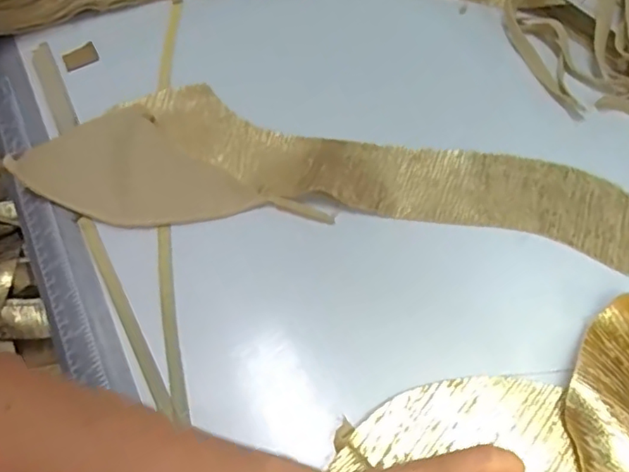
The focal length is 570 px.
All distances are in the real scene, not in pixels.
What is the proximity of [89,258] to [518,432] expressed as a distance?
26.7 cm

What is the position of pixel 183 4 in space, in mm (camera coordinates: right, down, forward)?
(-108, -191, 468)

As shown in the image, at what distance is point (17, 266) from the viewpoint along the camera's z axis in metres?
0.62

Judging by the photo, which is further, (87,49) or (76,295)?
(87,49)

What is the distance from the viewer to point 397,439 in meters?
0.29

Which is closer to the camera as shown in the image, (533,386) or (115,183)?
(533,386)

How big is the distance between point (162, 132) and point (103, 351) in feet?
0.51

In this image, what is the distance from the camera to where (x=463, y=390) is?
0.30 metres

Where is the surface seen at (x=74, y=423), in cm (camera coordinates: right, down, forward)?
(-10.6, 8.3, 25.4)

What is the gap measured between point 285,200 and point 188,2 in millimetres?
220

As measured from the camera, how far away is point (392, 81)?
1.630ft

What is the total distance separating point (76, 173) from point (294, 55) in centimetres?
21.3

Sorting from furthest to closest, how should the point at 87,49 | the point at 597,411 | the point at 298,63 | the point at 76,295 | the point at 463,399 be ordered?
1. the point at 298,63
2. the point at 87,49
3. the point at 76,295
4. the point at 463,399
5. the point at 597,411

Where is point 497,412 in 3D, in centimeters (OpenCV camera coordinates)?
(9.6, 9.2, 29.5)

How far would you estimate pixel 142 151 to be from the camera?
0.39 metres

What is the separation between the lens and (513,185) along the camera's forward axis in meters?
0.36

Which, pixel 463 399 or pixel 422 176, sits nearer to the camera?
pixel 463 399

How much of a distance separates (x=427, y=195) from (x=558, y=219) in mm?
81

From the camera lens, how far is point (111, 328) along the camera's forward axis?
1.071ft

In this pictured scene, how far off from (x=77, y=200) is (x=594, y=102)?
35.4cm

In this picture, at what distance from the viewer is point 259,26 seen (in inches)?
18.91

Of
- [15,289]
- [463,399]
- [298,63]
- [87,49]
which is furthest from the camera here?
[15,289]

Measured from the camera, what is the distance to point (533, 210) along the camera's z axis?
1.145ft
